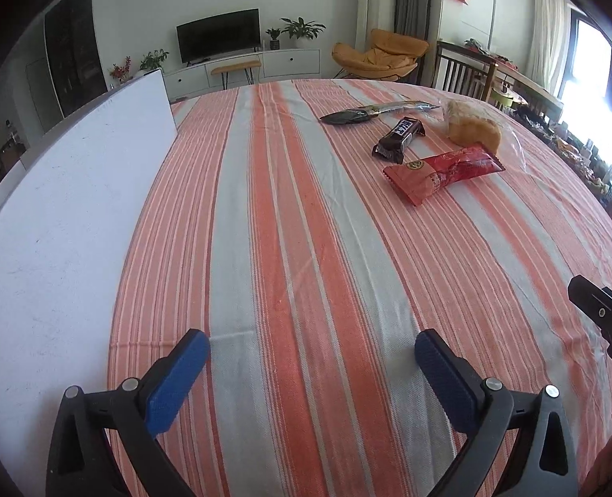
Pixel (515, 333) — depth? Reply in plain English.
Approximately 0.102 metres.

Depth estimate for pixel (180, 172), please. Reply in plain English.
That's 0.207 metres.

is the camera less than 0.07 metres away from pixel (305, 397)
no

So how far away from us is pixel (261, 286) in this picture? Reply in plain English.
Looks like 0.130 metres.

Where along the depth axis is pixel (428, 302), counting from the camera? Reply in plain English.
Depth: 0.120 metres.

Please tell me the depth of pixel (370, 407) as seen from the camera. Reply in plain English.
I'd say 0.089 metres.

